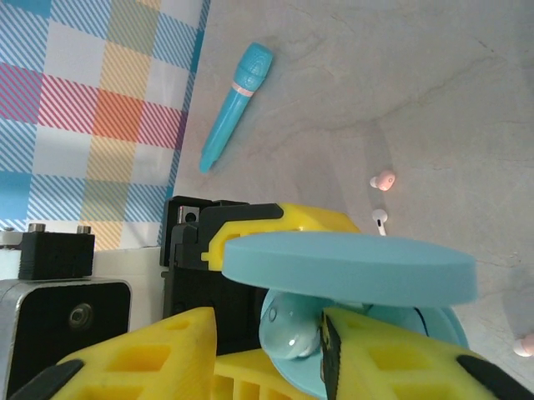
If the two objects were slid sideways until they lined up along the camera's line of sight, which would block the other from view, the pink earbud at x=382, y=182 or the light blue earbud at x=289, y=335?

the light blue earbud

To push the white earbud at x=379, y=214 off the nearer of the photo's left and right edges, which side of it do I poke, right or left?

left

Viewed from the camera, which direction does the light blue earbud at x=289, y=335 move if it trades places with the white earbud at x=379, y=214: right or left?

right

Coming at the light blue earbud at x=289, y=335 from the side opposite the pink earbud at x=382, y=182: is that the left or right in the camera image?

left

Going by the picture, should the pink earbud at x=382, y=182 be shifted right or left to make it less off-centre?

left

